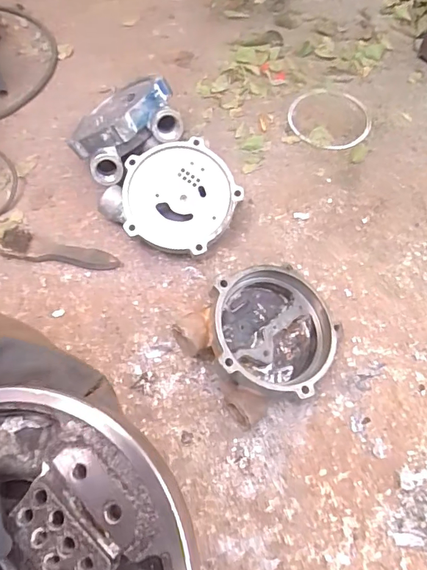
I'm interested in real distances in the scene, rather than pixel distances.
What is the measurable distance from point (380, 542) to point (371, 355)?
0.22 meters

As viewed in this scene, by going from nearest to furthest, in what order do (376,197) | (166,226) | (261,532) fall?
1. (261,532)
2. (166,226)
3. (376,197)

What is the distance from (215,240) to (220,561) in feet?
1.35

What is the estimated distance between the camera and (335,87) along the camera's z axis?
0.85 metres

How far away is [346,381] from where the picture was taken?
0.60 m

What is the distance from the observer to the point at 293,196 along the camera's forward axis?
0.74 metres

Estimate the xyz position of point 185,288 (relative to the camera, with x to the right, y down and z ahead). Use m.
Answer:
(-0.042, 0.005, 0.666)

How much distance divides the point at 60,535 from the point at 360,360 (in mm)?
518

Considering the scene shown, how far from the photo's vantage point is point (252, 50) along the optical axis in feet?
2.95

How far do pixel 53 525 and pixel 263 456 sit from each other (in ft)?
1.43

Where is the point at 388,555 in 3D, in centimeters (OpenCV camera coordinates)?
(20.0, 30.8, 51.2)

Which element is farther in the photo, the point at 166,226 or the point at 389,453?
the point at 166,226

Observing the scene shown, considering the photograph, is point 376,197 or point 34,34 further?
point 34,34

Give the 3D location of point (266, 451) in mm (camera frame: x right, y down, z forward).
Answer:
(67, 210, 567)

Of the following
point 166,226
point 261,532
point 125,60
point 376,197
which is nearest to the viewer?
point 261,532

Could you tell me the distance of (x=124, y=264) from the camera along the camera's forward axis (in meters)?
0.68

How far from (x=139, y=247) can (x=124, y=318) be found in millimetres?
117

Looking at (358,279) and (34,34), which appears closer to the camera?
(358,279)

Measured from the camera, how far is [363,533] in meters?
0.52

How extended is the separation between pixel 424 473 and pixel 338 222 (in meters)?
0.37

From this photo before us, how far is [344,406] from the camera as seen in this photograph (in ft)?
1.94

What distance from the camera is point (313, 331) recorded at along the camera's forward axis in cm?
63.0

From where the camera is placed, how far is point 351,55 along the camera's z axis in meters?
0.88
